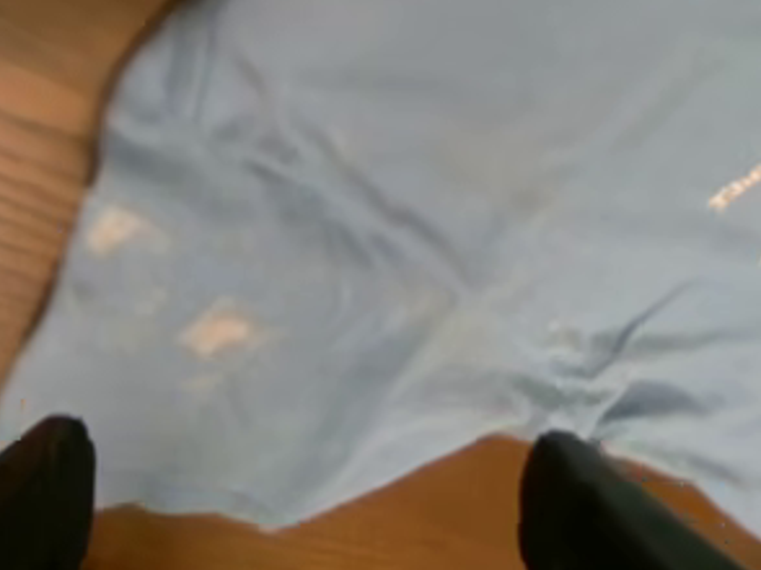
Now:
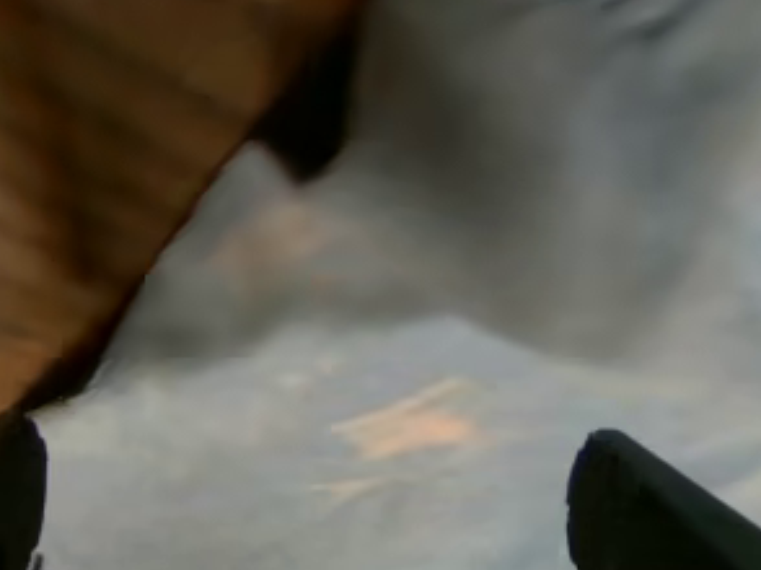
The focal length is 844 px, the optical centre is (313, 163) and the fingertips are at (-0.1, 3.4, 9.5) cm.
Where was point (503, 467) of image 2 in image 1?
[281, 356]
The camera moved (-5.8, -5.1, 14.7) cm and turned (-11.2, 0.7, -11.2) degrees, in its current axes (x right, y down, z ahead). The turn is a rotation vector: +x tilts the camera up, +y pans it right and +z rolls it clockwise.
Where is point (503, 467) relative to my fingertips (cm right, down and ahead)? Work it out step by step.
Same point in image 1: (281, 356)
Lens distortion: small
Without the rotation = (281, 356) rotated by (11.2, -0.7, 11.2) degrees = (251, 178)
Parallax in y = 178 - 467 = -289 px
Pixels from centre = 178 - 163 = 15 px
Depth = (focal length * move down - pixels from centre * move ahead) / parallax = (844 * (-5.1) - 15 * 14.7) / (-289) = (-4304.4 - 220.5) / (-289) = -4524.9 / (-289) = 15.7 cm
Right of the camera = (x - centre x) * depth / focal length = (503 - 313) * 15.7 / 844 = 3.5 cm
Down from the camera = (y - centre y) * depth / focal length = (467 - 163) * 15.7 / 844 = 5.7 cm
Offset = (right, down, depth) - fingertips = (3.5, 5.7, 15.7) - (-0.1, 3.4, 9.5) = (3.6, 2.3, 6.2) cm
Would closing now pinch that exact spot? no
